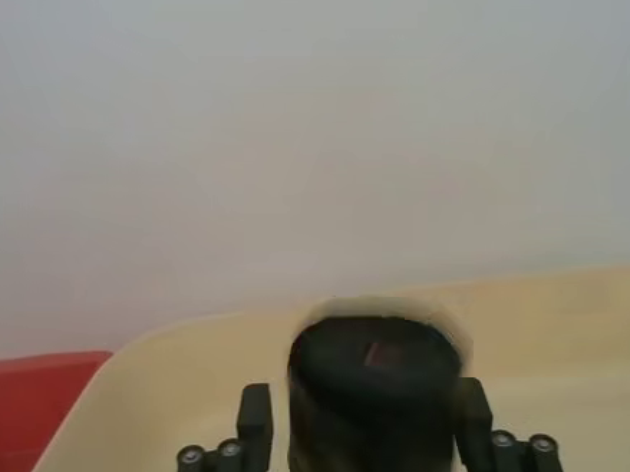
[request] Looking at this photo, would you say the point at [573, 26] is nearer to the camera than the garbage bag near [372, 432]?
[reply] No
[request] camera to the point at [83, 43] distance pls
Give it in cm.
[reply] ~35.2 cm
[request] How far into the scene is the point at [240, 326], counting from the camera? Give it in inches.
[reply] ~14.0 in
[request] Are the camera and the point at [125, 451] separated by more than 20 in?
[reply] No
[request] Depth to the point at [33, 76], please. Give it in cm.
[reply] ~36.4 cm
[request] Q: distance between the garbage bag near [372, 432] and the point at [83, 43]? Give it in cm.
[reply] ~31.6 cm
